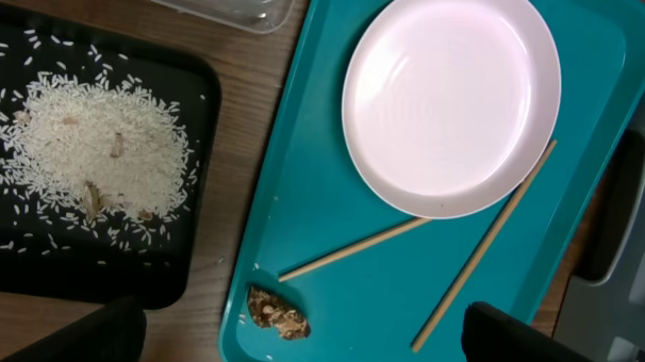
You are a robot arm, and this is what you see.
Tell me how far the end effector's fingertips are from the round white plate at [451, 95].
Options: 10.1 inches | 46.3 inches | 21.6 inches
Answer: 10.1 inches
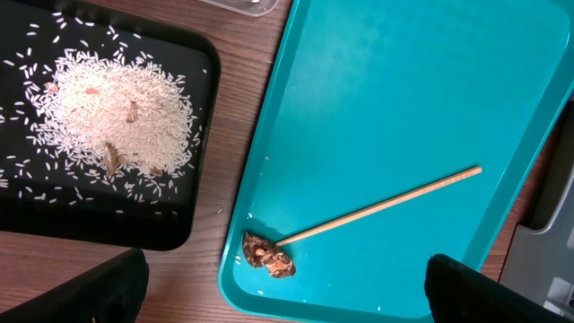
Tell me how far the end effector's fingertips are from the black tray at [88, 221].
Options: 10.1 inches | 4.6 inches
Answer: 10.1 inches
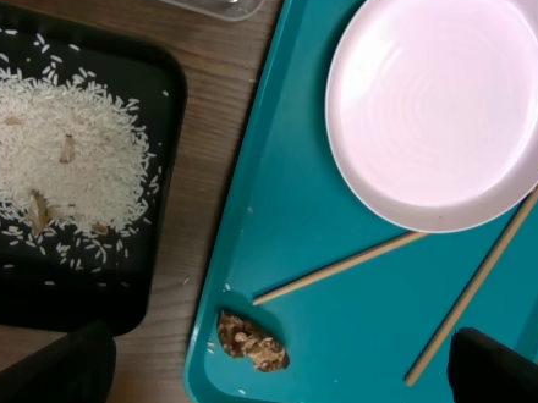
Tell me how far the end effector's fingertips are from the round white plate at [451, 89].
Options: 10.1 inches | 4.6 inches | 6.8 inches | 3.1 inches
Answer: 10.1 inches
